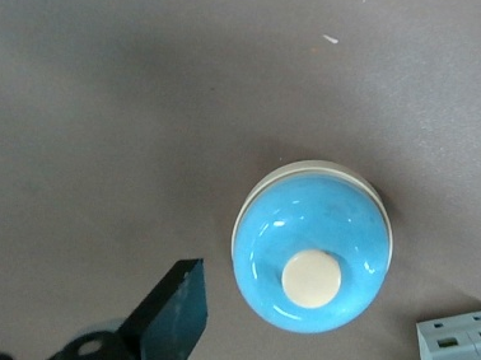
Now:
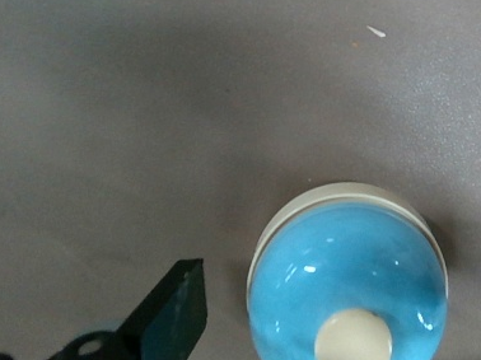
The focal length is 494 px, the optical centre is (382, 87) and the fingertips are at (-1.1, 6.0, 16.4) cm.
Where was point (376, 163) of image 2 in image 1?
[333, 144]
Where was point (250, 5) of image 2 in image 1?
[228, 21]
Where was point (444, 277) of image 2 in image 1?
[388, 232]
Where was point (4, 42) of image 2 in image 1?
[35, 55]
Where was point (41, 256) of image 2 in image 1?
[68, 225]
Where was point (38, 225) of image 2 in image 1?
[64, 200]
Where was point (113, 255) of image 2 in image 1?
[126, 223]
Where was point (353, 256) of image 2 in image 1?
[311, 212]
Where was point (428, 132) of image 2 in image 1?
[375, 119]
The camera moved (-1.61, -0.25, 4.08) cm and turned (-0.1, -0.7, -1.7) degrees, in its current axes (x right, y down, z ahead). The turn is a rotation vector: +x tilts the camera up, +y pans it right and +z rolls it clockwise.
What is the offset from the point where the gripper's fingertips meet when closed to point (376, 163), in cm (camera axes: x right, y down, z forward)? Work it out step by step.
Same point in image 1: (333, 144)
Lens distortion: small
With the camera's turn undone = (333, 144) rotated by (0.1, 0.7, 1.7) degrees = (337, 142)
Shift in x = 337 - 376 = -39 px
Pixels from centre = 337 - 382 = -45 px
Depth = (focal length * move right - pixels from centre * move ahead) / shift = (494 * (-1.61) - (-45) * 4.08) / (-39) = (-795.34 - (-183.6)) / (-39) = -611.74 / (-39) = 15.7 cm
Right of the camera = (x - centre x) * depth / focal length = (376 - 382) * 15.7 / 494 = -0.2 cm
Down from the camera = (y - centre y) * depth / focal length = (163 - 87) * 15.7 / 494 = 2.4 cm
From the fingertips = (right, down, depth) - fingertips = (-0.2, 2.4, 15.7) - (-1.1, 6.0, 16.4) = (0.9, -3.6, -0.7) cm
Would the fingertips close on that exact spot? no
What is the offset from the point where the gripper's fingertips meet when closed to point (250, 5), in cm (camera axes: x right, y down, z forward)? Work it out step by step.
Same point in image 1: (228, 21)
Lens distortion: small
With the camera's turn undone = (228, 21) rotated by (0.1, 0.7, 1.7) degrees = (237, 16)
Shift in x = 237 - 250 = -13 px
Pixels from centre = 237 - 382 = -145 px
Depth = (focal length * move right - pixels from centre * move ahead) / shift = (494 * (-1.61) - (-145) * 4.08) / (-13) = (-795.34 - (-591.6)) / (-13) = -203.74 / (-13) = 15.7 cm
Right of the camera = (x - centre x) * depth / focal length = (250 - 382) * 15.7 / 494 = -4.2 cm
Down from the camera = (y - centre y) * depth / focal length = (5 - 87) * 15.7 / 494 = -2.6 cm
From the fingertips = (right, down, depth) - fingertips = (-4.2, -2.6, 15.7) - (-1.1, 6.0, 16.4) = (-3.1, -8.6, -0.7) cm
Would the fingertips close on that exact spot? no
